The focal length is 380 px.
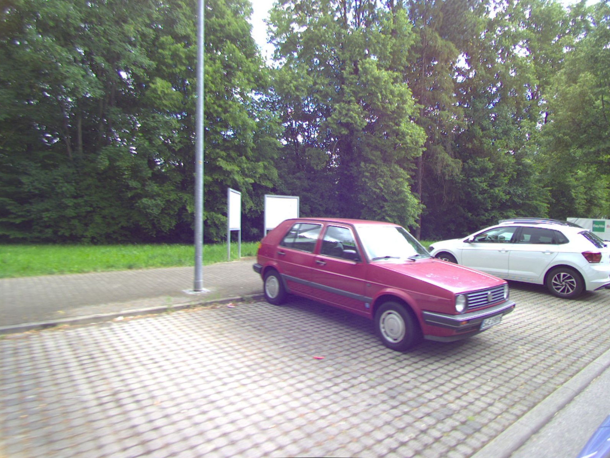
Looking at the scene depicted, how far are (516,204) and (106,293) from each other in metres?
27.6

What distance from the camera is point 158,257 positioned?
32.1ft

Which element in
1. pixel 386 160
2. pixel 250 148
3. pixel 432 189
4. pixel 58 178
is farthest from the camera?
pixel 432 189

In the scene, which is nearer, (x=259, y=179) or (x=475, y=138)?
(x=259, y=179)

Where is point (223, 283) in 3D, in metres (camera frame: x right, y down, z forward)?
(-1.52, 0.98, 7.21)

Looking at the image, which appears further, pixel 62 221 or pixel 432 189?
pixel 432 189

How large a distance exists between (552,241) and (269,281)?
6.05 metres

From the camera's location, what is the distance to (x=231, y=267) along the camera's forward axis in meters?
9.06

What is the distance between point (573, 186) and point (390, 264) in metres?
31.2

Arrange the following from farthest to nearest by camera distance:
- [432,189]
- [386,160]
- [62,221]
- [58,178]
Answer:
1. [432,189]
2. [386,160]
3. [62,221]
4. [58,178]

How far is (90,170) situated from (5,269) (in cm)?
1285

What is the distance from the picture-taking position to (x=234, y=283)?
7.12m

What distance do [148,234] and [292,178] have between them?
8.29 meters

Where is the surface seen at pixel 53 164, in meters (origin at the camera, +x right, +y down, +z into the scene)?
(-14.28, -3.54, 22.07)

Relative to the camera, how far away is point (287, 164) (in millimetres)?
22574

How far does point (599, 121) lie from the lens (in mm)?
14229

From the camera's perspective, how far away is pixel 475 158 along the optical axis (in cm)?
2543

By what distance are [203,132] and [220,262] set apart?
4.32 meters

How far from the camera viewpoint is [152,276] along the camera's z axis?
765 cm

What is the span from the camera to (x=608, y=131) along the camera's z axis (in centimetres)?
1344

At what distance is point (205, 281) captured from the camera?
24.1 ft

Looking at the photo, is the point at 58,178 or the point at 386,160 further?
the point at 386,160

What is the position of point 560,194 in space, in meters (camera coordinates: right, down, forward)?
(20.52, -2.63, 29.54)
